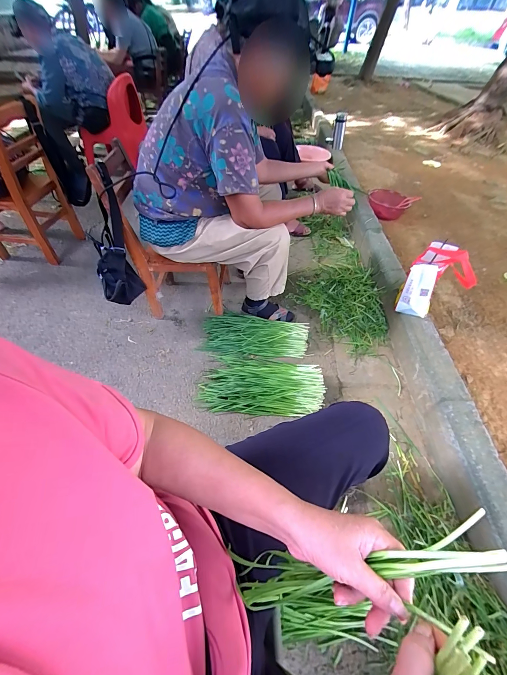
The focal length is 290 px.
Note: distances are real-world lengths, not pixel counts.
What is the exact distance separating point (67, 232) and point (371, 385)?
5.417ft

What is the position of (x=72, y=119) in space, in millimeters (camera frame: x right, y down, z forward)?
(-1095, -1323, 1733)

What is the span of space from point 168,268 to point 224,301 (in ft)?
1.11

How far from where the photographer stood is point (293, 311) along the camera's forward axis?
1.27 meters

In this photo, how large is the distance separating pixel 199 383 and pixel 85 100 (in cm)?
187.3

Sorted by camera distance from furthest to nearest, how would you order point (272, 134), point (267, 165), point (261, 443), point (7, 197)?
1. point (272, 134)
2. point (7, 197)
3. point (267, 165)
4. point (261, 443)

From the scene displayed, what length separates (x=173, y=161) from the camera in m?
0.77

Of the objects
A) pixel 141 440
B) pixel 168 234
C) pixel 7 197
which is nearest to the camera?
pixel 141 440

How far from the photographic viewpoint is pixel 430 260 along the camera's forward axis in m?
1.04

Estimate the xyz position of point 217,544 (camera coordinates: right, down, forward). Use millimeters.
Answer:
(-42, 244, 337)

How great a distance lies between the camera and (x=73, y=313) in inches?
47.22

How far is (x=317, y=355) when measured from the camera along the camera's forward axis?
3.697 feet

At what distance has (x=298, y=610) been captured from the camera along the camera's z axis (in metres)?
0.62

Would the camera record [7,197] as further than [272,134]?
No

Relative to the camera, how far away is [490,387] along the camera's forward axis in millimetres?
973

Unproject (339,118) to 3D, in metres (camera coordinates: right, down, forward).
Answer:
(0.663, -1.697, 2.218)

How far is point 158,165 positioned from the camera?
0.80 meters

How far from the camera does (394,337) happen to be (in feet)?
3.89

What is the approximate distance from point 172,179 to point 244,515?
33.25 inches

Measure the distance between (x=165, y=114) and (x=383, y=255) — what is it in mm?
1065

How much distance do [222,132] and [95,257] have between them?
106.4 centimetres

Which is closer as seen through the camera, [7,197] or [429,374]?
[429,374]

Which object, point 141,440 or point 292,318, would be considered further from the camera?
point 292,318
